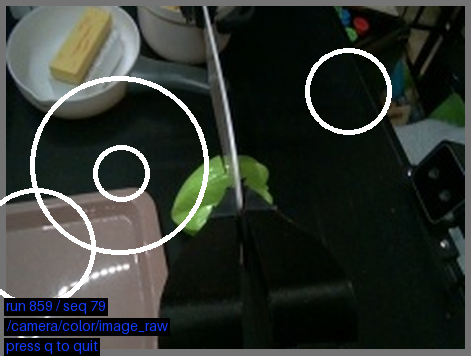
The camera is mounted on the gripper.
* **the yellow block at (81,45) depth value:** 28.7 cm
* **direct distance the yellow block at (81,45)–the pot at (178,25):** 8.9 cm
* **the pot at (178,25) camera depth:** 30.5 cm
